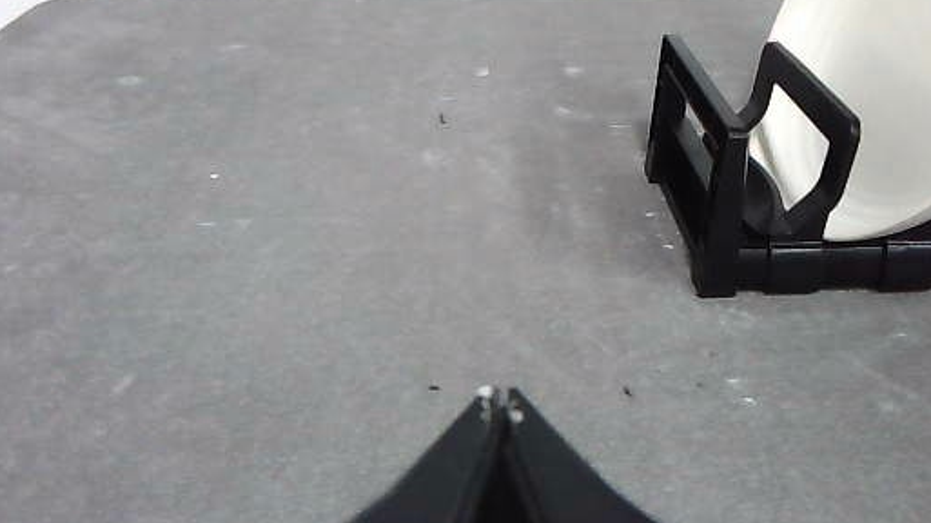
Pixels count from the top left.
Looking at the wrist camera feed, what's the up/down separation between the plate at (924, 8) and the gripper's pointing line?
Go 4.2cm up.
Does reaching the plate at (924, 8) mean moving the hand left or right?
Easy: right.
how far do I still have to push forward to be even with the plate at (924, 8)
Close to 28.6cm.
